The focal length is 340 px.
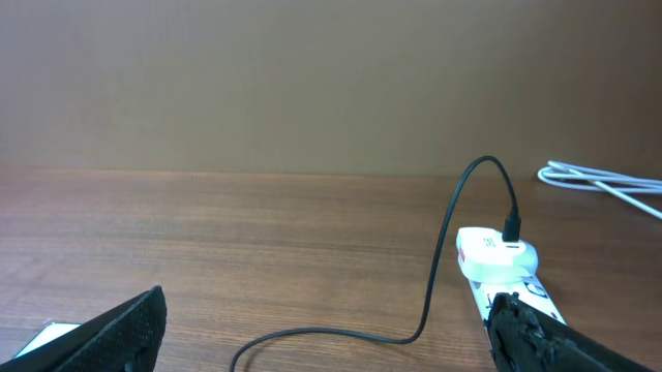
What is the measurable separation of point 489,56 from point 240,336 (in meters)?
0.537

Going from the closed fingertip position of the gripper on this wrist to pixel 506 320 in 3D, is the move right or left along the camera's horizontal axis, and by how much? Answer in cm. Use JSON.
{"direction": "right", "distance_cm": 4.7}

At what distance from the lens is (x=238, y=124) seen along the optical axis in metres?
0.626

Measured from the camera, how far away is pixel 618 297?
0.346 m

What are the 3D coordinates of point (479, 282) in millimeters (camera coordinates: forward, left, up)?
(336, -152, -98)

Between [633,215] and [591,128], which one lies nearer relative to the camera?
[633,215]

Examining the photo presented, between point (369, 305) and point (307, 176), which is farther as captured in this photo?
point (307, 176)

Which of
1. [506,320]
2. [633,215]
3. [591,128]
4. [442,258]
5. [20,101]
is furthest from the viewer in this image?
[20,101]

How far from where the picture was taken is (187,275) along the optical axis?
0.390m

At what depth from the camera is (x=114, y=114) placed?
25.20 inches

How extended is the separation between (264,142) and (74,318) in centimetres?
39.5

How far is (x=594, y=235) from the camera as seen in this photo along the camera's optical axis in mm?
446

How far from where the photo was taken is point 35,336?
0.314 metres

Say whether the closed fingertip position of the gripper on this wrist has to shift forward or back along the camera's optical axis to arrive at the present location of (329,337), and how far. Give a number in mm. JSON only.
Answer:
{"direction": "forward", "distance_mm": 214}

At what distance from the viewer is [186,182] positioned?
62.8 cm

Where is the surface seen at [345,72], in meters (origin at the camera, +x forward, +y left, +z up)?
(0.567, -0.031, 0.190)

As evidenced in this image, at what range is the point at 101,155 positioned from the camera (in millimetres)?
683

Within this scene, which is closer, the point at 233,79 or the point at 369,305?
the point at 369,305

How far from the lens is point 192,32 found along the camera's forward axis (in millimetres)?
561

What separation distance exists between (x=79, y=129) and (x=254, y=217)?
44.4 cm

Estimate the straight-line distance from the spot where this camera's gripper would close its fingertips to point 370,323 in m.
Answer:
0.250

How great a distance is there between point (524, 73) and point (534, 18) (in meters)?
0.082

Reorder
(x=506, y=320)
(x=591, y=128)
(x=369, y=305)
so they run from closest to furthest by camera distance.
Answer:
(x=506, y=320) → (x=369, y=305) → (x=591, y=128)

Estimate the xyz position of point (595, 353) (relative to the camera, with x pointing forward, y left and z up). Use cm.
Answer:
(6.2, -5.0, -3.1)

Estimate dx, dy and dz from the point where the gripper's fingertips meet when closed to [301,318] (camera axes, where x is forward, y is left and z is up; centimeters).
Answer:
(23.4, 2.5, -9.7)

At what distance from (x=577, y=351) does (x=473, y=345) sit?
273 millimetres

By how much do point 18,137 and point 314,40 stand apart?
64.6cm
